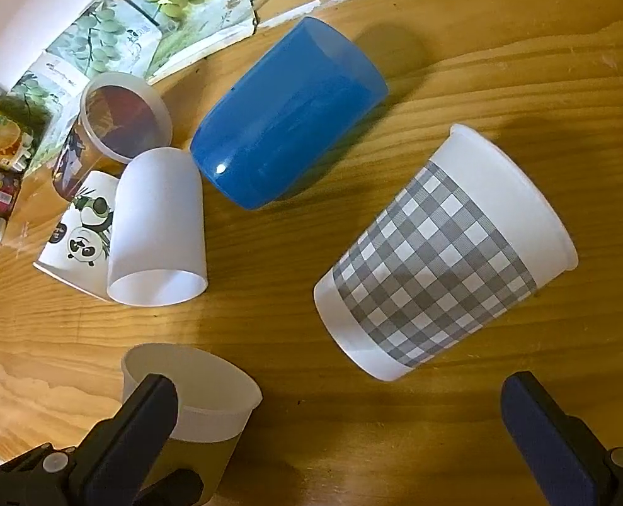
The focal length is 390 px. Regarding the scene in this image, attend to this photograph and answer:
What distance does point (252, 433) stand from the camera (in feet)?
0.650

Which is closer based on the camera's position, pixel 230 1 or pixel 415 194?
pixel 415 194

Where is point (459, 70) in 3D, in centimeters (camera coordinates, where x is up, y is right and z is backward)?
(11.1, 8.6, -20.2)

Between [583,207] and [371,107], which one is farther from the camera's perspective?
[371,107]

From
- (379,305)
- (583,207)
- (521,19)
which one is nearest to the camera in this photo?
(379,305)

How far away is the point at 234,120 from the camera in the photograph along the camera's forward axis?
0.629 ft

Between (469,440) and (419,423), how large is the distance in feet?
0.082

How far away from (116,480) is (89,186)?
0.245 meters

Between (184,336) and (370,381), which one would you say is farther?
(184,336)

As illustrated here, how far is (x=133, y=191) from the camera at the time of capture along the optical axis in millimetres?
222

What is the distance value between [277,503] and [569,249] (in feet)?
0.614

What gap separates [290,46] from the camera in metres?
0.183

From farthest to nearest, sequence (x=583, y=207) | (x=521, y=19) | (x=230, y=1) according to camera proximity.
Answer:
(x=230, y=1), (x=521, y=19), (x=583, y=207)

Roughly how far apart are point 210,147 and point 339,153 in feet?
0.247

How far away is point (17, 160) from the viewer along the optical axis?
50.3 centimetres

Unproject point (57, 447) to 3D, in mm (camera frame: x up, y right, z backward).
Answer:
(-187, -256, -289)

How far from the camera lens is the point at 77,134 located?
0.259 m

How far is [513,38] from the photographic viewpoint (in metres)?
0.191

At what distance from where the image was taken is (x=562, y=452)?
0.066 meters

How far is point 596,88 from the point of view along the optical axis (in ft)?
0.522

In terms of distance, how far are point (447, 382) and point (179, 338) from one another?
16.9 centimetres

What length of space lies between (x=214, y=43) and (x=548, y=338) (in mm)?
362

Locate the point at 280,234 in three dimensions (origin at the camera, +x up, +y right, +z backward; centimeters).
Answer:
(1.1, -1.8, -22.6)
